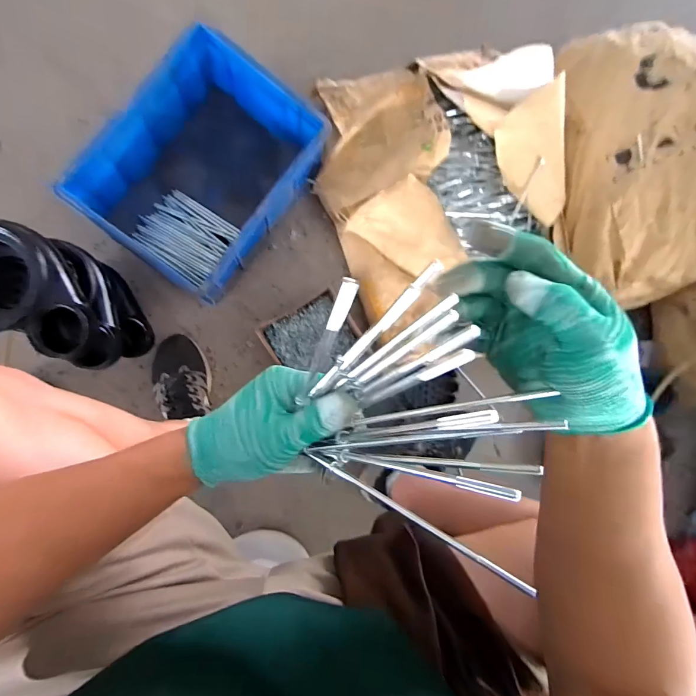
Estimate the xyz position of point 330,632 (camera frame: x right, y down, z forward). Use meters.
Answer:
(-0.016, 0.248, 0.311)

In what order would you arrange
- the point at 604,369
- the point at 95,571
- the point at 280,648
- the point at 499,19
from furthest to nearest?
the point at 499,19
the point at 95,571
the point at 280,648
the point at 604,369

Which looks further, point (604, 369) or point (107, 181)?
point (107, 181)

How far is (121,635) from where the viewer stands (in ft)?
1.03

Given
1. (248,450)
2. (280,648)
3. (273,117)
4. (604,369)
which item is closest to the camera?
(604,369)

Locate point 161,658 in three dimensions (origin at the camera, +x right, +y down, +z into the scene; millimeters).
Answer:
(-142, 236, 270)

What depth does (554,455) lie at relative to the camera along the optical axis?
0.29m

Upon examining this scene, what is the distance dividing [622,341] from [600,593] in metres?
0.20

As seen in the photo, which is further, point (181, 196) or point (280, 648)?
point (181, 196)

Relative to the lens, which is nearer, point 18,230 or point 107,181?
point 18,230

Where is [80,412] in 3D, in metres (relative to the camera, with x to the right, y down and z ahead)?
(-0.266, 0.065, 0.366)

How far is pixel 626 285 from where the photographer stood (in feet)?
2.59

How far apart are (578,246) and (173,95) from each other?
84.5 cm

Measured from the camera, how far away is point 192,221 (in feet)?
2.53

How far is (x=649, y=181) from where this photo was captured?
2.363 ft

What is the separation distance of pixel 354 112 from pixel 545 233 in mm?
481

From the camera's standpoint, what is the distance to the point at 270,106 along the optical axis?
745mm

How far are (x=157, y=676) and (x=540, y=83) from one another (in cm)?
94.9

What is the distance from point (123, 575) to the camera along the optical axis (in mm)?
344

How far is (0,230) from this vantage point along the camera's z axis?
0.47 metres

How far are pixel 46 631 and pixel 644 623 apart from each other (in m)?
0.46

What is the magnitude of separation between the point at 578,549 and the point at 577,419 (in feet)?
0.38

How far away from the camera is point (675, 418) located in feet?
2.83
